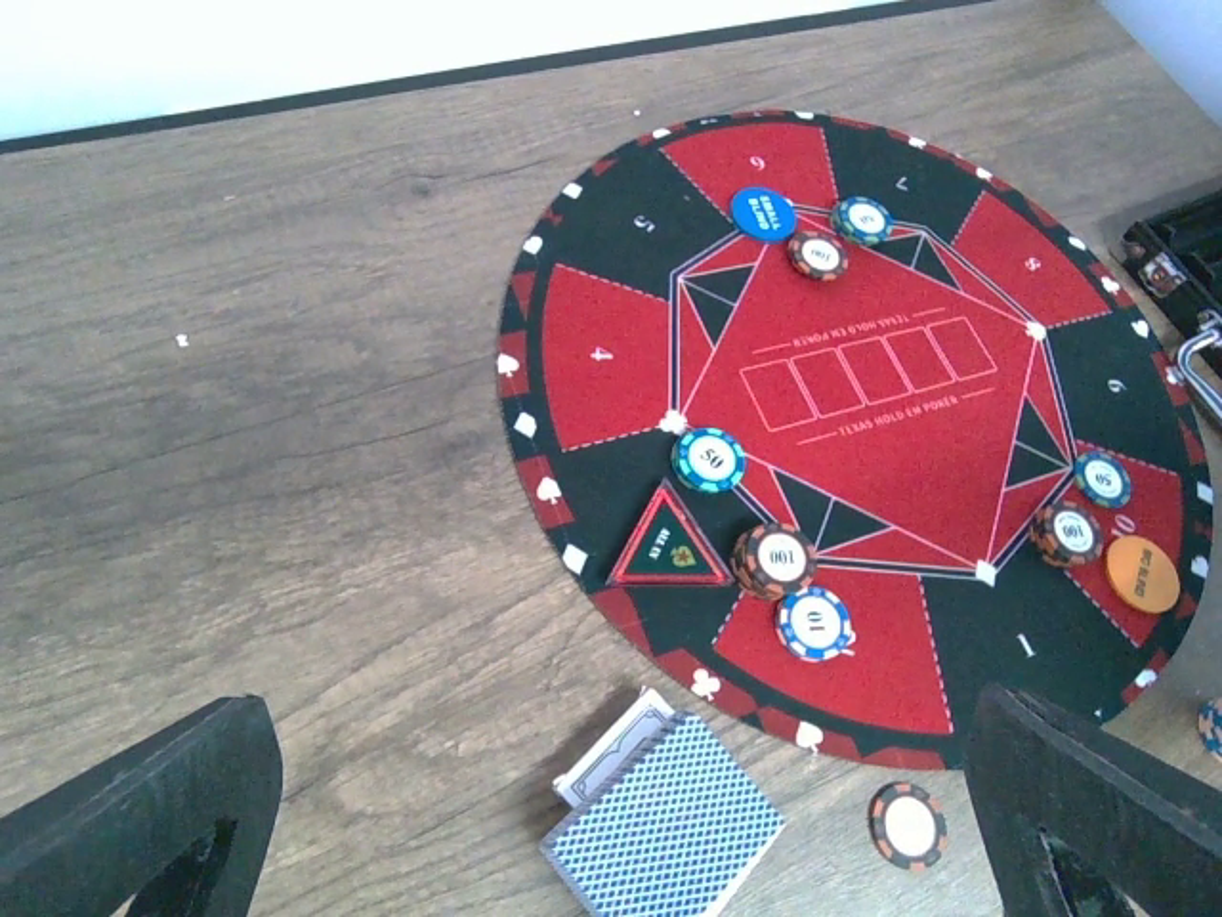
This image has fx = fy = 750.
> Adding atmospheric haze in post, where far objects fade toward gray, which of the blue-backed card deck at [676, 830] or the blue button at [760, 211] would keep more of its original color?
the blue-backed card deck
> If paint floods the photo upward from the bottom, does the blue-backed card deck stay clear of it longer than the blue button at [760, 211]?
no
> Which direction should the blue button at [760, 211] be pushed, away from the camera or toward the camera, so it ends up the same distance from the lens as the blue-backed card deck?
toward the camera
